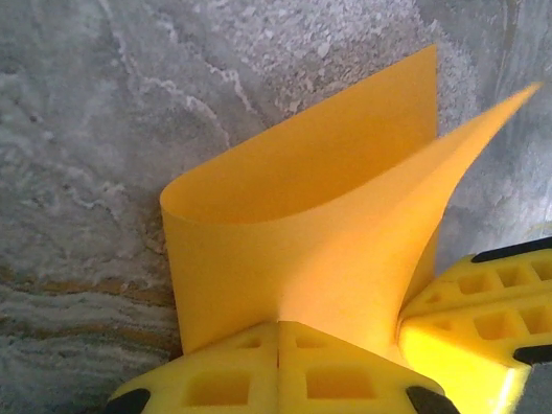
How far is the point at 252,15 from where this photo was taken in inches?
2.69

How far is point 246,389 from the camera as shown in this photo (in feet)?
0.24

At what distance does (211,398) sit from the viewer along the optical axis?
72mm

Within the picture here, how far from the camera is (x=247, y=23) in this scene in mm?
68

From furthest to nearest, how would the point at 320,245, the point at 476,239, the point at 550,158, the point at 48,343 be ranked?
the point at 550,158 → the point at 476,239 → the point at 320,245 → the point at 48,343

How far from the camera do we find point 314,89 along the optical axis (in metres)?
0.08

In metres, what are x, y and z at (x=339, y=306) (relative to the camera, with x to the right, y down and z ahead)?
(0.017, 0.026, 0.111)

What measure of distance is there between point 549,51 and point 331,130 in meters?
0.16

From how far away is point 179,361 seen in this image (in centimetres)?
7.3

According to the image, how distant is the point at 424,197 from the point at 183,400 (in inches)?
3.79

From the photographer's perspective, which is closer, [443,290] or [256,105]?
[256,105]

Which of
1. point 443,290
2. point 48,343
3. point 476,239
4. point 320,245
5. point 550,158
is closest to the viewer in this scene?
point 48,343

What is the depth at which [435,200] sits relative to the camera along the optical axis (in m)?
0.14

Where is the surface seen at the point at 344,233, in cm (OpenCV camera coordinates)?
(1.7, 0.6, 10.2)

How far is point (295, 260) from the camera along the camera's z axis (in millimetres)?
91

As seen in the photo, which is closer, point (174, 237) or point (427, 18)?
point (174, 237)

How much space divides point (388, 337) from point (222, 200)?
0.09 meters

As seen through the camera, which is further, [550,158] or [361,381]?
[550,158]

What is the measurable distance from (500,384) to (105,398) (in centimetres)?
10.1

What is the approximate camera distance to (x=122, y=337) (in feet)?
0.22

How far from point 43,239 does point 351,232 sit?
0.07 meters

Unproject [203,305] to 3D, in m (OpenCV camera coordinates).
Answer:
(-0.013, 0.018, 0.075)

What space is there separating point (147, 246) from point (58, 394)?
0.03m
